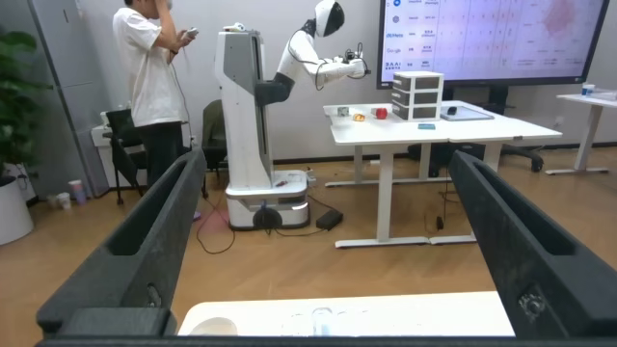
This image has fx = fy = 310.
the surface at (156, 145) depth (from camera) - 190.9 centimetres
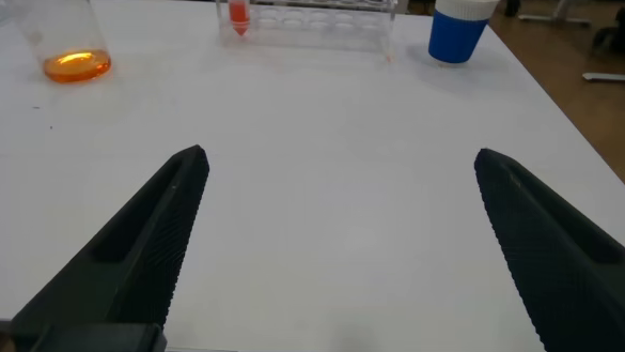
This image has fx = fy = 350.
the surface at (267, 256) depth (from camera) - 25.6 centimetres
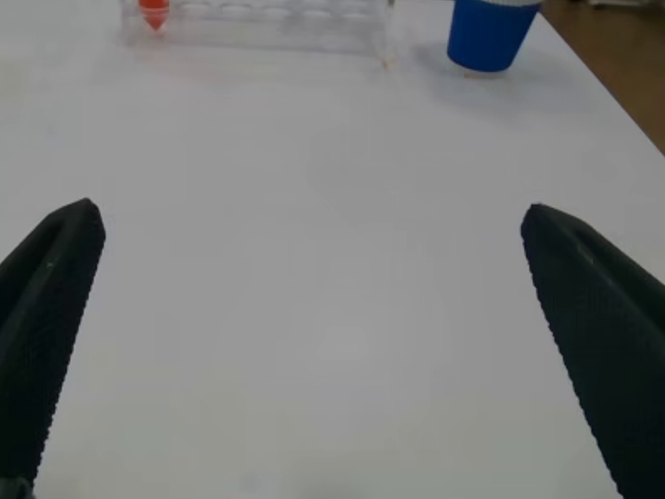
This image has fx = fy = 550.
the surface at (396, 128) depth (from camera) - 42.6 centimetres
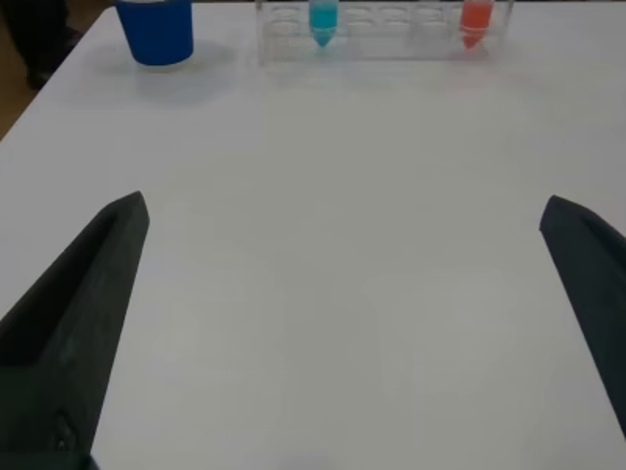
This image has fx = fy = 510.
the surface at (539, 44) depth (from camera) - 53.0 centimetres
